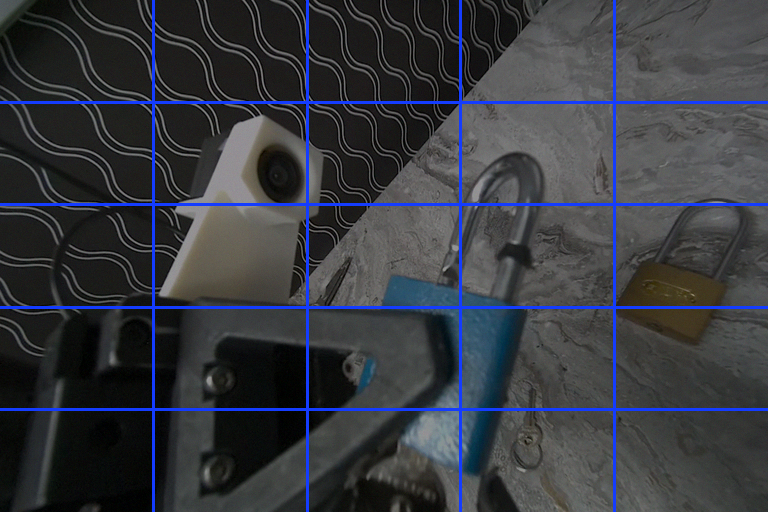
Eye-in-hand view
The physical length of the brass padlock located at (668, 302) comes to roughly 11.8 centimetres.
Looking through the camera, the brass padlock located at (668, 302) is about 26.9 centimetres away.
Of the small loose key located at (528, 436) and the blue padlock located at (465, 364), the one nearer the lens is the blue padlock.
